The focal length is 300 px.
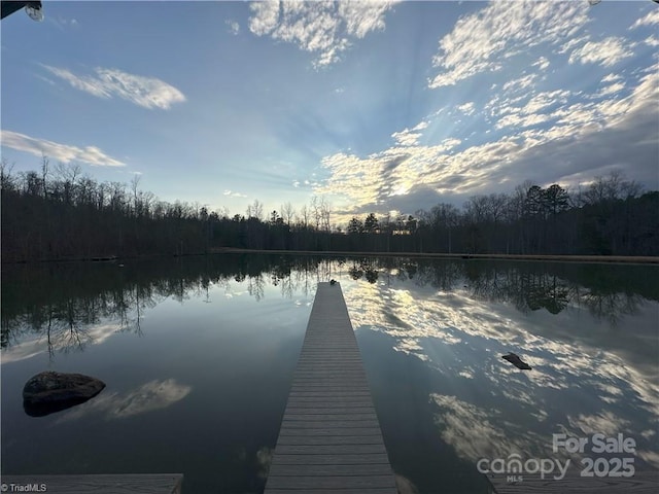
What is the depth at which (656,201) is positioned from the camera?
3306 centimetres

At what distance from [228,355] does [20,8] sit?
6504mm

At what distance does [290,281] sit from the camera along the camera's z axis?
19031 mm

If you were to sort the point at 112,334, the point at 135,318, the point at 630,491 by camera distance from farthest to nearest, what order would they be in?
the point at 135,318, the point at 112,334, the point at 630,491

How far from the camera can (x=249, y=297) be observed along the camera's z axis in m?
14.1

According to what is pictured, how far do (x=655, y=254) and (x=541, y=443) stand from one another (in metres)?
40.2

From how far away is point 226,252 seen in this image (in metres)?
51.1

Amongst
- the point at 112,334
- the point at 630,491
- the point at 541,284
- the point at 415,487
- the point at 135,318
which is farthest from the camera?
the point at 541,284

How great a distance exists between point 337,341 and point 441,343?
9.30 ft

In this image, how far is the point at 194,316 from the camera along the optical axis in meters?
10.8

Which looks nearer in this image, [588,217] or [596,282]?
[596,282]

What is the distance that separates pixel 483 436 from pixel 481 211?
50788 millimetres

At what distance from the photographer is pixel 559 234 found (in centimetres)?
3969

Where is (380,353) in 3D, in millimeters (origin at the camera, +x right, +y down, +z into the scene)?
(1186, 2481, 6996)

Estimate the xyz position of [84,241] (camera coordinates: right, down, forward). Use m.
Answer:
(-25.55, -0.59, 31.41)

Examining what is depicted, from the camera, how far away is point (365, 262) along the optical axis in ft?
108

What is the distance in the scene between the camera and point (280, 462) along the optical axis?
9.60ft

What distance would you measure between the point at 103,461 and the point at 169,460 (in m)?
0.81

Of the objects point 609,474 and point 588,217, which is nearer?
point 609,474

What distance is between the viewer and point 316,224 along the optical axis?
6078 centimetres

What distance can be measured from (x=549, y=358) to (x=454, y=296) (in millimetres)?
7041

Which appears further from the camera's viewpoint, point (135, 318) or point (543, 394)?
point (135, 318)

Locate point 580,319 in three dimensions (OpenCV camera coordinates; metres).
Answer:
(8.21, 2.38, 9.84)
